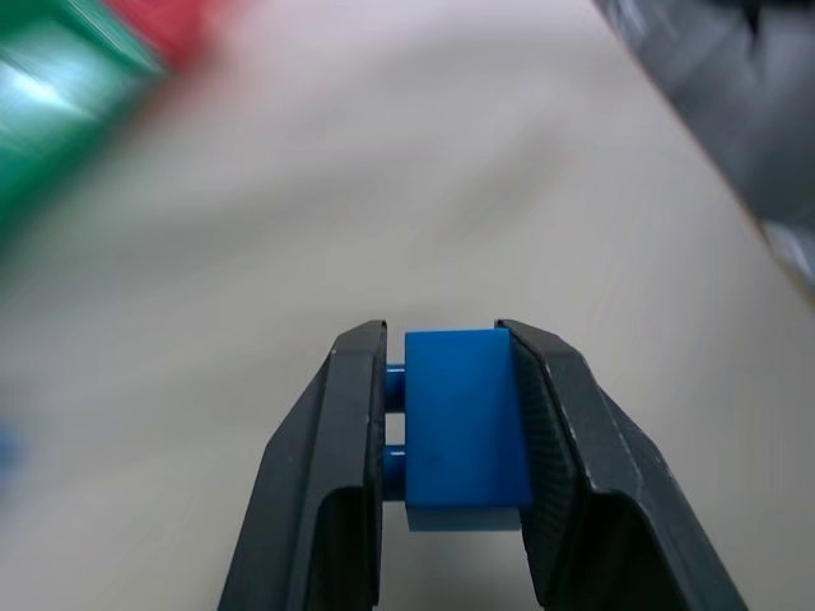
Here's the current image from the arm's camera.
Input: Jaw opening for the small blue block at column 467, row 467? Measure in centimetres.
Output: 1.8 cm
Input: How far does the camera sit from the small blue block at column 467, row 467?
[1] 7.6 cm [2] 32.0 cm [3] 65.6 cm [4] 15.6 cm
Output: 1
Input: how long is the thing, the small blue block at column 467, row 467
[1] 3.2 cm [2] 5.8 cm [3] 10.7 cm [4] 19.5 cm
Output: 1
